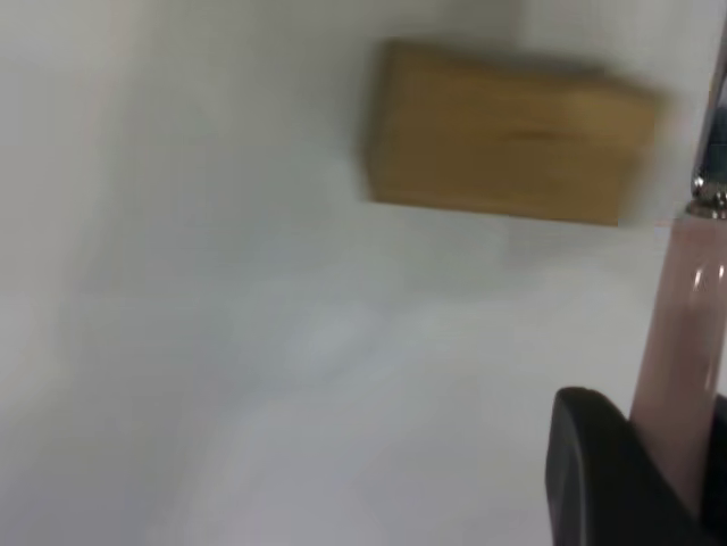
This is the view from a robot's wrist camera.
**Question:** What depth does the camera see point (282, 496) at?
**Answer:** 250 millimetres

**Question:** how far point (578, 337) from point (177, 314)
**Answer:** 132 millimetres

**Question:** Find the real distance, not the image one, between point (274, 386) and point (282, 496).
**Answer:** 48 millimetres

**Question:** Work out how far point (482, 440) is from the camera's viewpoint.
**Answer:** 253 millimetres

